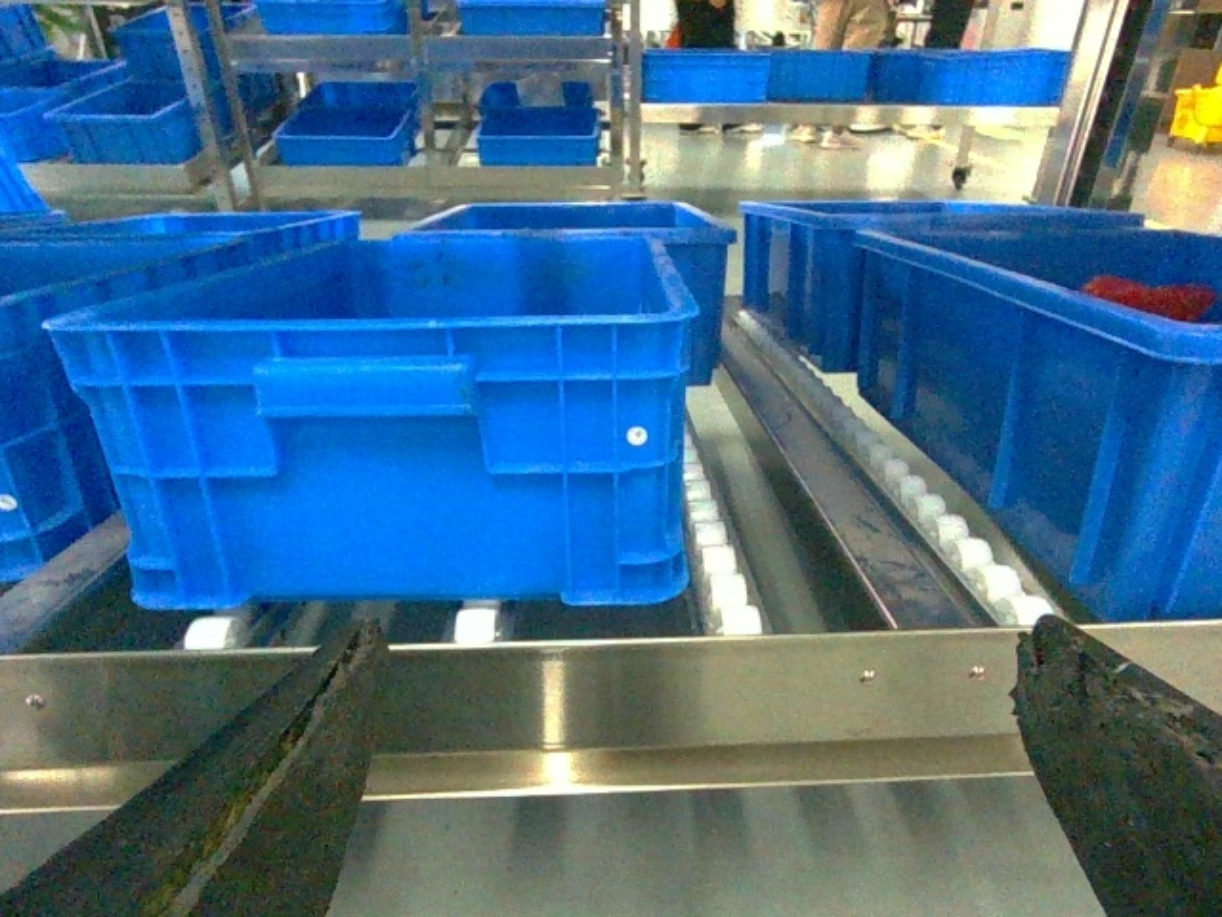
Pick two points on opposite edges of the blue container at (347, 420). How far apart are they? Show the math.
Physical size ≈ 29.5 cm
Edges: (97, 424), (681, 416)
Size in the image = sqrt((681 - 97)^2 + (424 - 416)^2) = 584 px
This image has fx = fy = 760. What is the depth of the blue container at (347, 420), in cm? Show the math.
Depth = focal length * physical size / size in the image = 760 * 29.5 / 584 = 38.4 cm
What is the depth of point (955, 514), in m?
0.560
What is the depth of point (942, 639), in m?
0.384
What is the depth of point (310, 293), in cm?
67.8
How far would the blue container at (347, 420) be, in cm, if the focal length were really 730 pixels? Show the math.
Depth = focal length * physical size / size in the image = 730 * 29.5 / 584 = 36.9 cm
